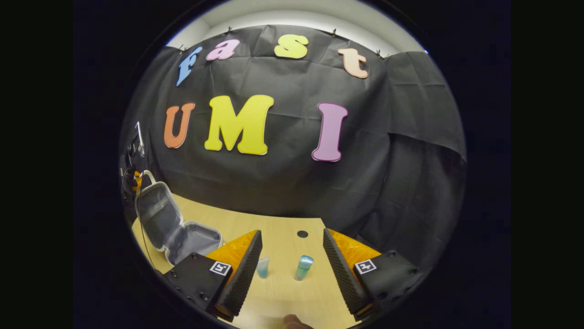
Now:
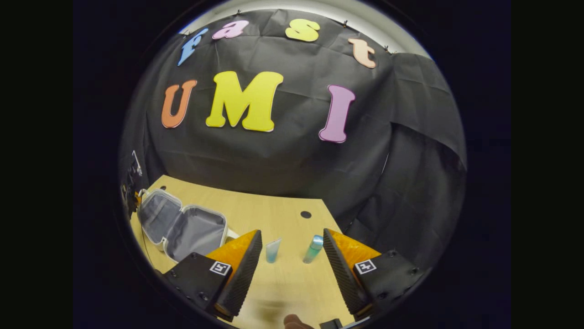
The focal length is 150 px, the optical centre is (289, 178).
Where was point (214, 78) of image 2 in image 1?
[210, 103]
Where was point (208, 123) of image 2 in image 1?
[206, 146]
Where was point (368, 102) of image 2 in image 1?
[363, 115]
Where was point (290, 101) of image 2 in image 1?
[282, 123]
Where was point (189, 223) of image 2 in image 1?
[189, 237]
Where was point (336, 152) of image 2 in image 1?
[333, 170]
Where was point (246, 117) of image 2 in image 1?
[241, 141]
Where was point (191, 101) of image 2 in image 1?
[190, 123]
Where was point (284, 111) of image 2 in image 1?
[276, 134]
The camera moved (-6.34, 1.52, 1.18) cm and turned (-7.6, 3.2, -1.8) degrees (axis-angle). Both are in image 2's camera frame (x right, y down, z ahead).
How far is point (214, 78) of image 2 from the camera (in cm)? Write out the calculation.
In image 1: (210, 103)
Lens distortion: too large to triangulate
Depth ≈ 50.8 cm
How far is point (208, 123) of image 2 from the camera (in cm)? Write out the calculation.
In image 1: (206, 146)
Lens distortion: too large to triangulate
Depth ≈ 60.8 cm
